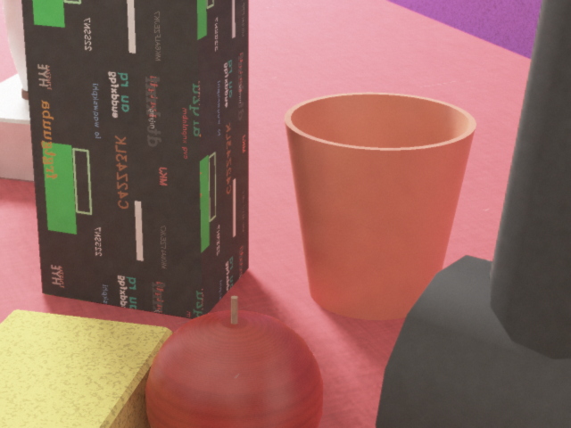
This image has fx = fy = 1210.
> Which one is more distant from the lens: the spot at (57, 415) or the cup near (376, 196)?
cup near (376, 196)
> Could you estimate how far the spot at (338, 204) is from the camera? (Unit: mm) Number only.
550
> Taking the spot at (314, 252) as the reference, how far behind it is the spot at (529, 8) in depth? (Unit: mm) Number only.
450
> If I'm looking through this camera, how far away is the spot at (241, 36)? (Unit: mm) Number only.
572
> At what distance from the camera does the spot at (95, 278) appear? (Unit: mm) Number only.
583
> How far is the spot at (338, 204) from the cup near (376, 196)? (Unit: mm) Number only.
19
